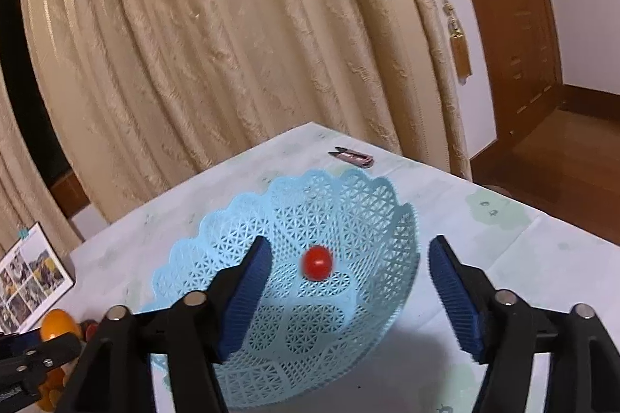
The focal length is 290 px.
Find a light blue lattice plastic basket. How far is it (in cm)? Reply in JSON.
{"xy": [310, 331], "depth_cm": 17.3}
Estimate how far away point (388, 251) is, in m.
0.19
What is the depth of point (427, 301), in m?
0.17
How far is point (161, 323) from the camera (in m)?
0.07
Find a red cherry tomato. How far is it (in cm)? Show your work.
Position in the image: (318, 259)
Endpoints: (316, 245), (316, 281)
Span in the image = 281 - 245 = 36 px
Actual span ~ 2.8 cm
Distance from the camera = focal length * actual span / span in the image = 290 * 2.8 / 36 = 22.6 cm
